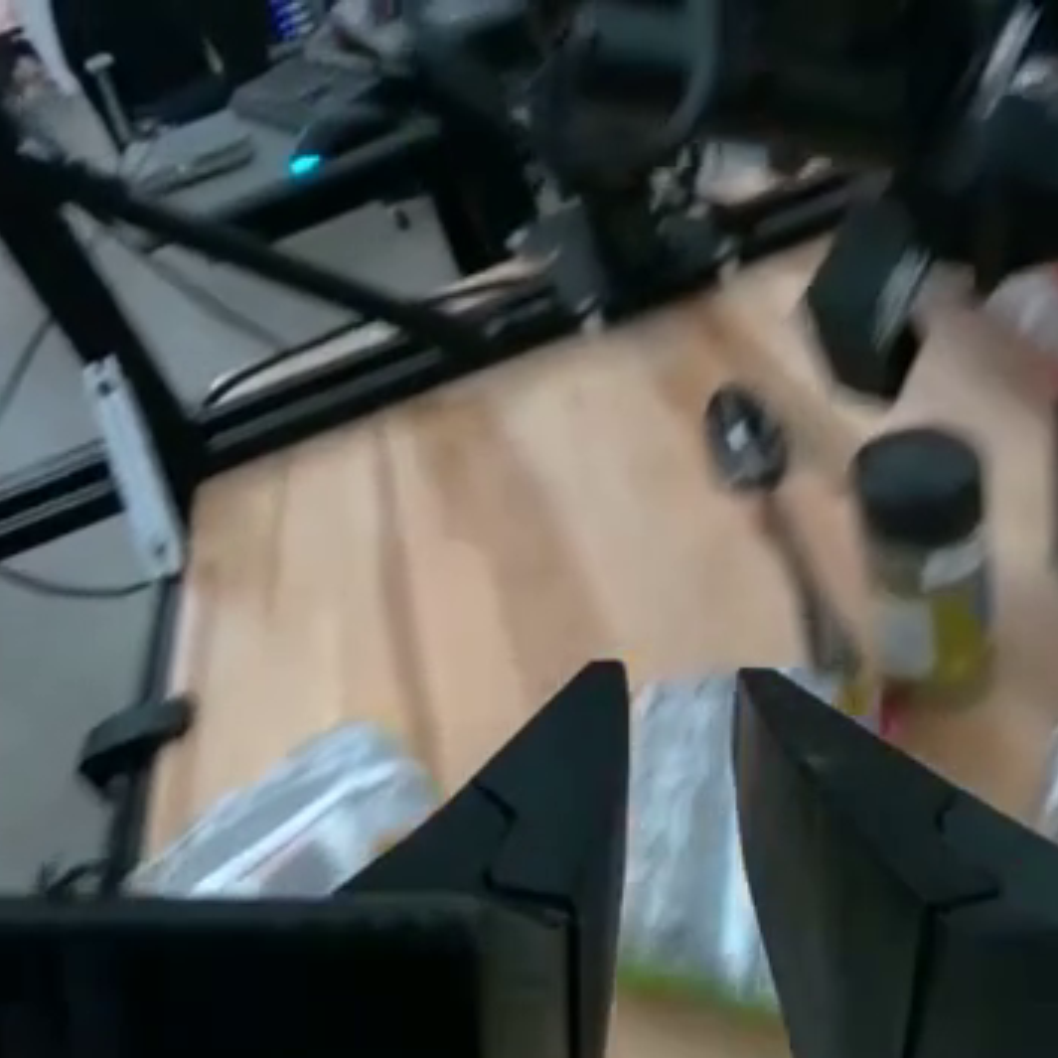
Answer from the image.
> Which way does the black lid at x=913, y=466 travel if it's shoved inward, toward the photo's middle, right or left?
Left
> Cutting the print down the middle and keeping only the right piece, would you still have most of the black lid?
Yes
